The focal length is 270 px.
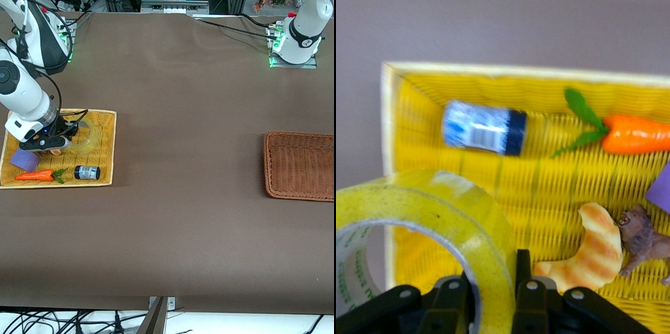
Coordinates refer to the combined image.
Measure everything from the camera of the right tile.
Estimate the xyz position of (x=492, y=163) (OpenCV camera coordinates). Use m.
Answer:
(-0.012, -0.004, 0.315)

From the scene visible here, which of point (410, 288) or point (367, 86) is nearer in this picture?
point (410, 288)

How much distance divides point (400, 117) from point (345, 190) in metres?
0.164

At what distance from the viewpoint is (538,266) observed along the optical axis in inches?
12.53

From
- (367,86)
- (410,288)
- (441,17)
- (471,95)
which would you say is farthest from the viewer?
(367,86)

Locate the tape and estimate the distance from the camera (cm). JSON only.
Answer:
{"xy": [413, 227], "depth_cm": 11.3}

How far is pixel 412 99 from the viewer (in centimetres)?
27.0

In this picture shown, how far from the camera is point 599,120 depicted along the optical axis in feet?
0.897

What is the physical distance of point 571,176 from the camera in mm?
309

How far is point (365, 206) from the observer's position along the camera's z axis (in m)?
0.113

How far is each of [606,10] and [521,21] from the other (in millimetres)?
92

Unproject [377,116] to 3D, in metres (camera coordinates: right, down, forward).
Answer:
(-0.146, -0.059, 0.325)

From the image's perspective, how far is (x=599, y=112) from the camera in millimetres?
275

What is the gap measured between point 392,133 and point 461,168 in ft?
0.291

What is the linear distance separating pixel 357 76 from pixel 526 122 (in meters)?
0.207

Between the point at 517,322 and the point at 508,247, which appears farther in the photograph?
the point at 508,247

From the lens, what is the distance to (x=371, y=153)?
0.333m

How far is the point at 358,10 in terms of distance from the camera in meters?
0.307
